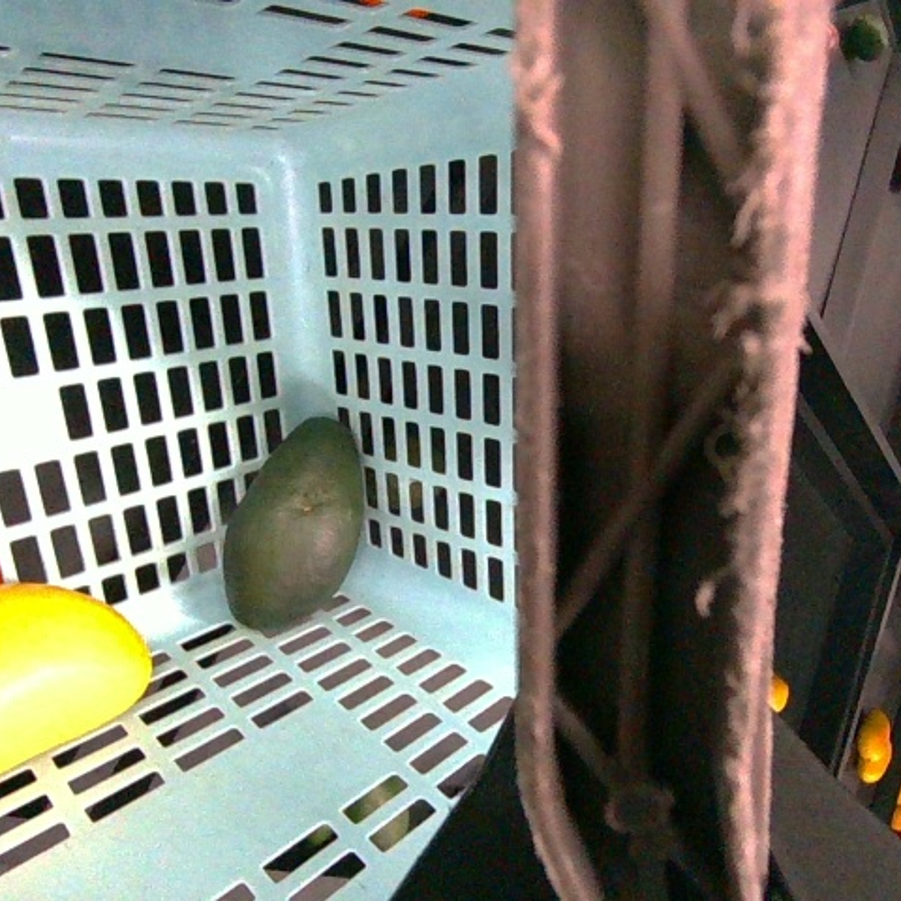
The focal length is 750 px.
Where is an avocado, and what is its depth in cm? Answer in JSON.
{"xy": [295, 524], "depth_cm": 32.8}
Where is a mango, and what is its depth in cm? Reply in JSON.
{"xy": [17, 682], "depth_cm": 23.9}
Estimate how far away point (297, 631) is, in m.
0.328
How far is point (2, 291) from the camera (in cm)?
25.7
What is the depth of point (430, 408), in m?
0.312
